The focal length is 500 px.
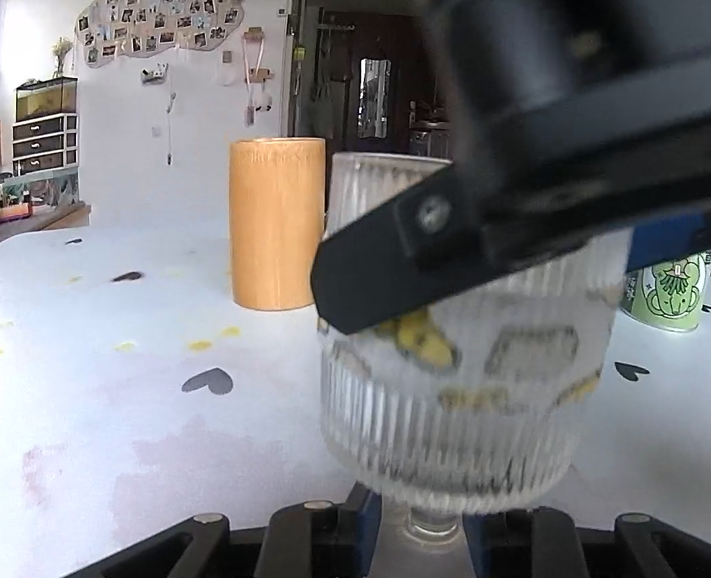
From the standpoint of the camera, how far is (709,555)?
6.1cm

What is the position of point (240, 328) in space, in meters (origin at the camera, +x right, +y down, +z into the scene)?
(-0.079, 0.025, 0.337)

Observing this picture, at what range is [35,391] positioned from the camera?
0.823 feet

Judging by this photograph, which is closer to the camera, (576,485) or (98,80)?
(576,485)

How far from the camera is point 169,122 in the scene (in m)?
2.349

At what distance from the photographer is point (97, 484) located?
18.3cm

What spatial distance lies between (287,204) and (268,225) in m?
0.019

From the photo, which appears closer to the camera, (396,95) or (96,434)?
(96,434)

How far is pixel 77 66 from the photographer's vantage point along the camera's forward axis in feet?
7.140

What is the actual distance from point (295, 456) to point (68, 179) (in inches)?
102.57

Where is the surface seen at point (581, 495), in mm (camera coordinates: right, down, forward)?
(93, 84, 180)

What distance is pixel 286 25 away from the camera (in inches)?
89.33

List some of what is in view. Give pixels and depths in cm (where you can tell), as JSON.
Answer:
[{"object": "ribbed clear glass cup", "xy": [457, 387]}, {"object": "white table", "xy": [85, 414], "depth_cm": 23.2}]

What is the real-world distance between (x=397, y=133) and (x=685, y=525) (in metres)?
4.489

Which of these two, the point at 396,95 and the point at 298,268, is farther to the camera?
the point at 396,95

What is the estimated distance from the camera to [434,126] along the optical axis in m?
3.744

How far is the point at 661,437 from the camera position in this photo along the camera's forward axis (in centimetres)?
21.7

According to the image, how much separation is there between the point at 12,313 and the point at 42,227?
6.330 ft
